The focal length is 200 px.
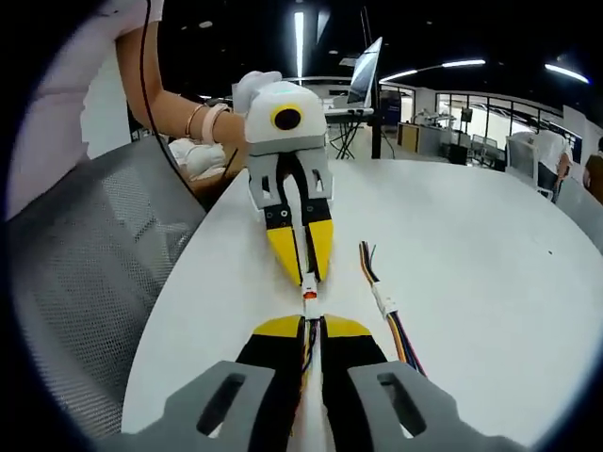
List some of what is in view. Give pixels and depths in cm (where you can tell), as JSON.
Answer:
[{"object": "small white connector", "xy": [310, 299], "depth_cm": 14.0}, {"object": "grey mesh chair", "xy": [85, 273]}]

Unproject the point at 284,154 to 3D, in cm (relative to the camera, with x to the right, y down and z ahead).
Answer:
(-2.3, -7.3, 18.8)

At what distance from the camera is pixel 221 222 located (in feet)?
0.93

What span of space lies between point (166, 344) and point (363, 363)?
16.0 cm

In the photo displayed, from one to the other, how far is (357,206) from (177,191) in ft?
0.95

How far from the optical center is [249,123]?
0.493ft

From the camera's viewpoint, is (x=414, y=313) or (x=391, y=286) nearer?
(x=414, y=313)

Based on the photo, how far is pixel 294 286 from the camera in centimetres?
17.6

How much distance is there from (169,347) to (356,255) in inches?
8.09

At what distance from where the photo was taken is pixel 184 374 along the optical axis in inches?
3.81

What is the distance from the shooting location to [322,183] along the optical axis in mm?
179

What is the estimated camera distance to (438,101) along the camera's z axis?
414.0 cm

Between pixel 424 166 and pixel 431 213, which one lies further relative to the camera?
pixel 424 166

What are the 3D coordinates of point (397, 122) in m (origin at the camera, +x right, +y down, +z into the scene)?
(2.522, -2.974, 4.633)

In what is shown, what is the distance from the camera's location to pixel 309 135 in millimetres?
165

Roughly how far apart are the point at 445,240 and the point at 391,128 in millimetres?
5751

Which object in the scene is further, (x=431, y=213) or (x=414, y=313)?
(x=431, y=213)

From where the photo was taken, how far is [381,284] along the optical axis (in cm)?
16.6
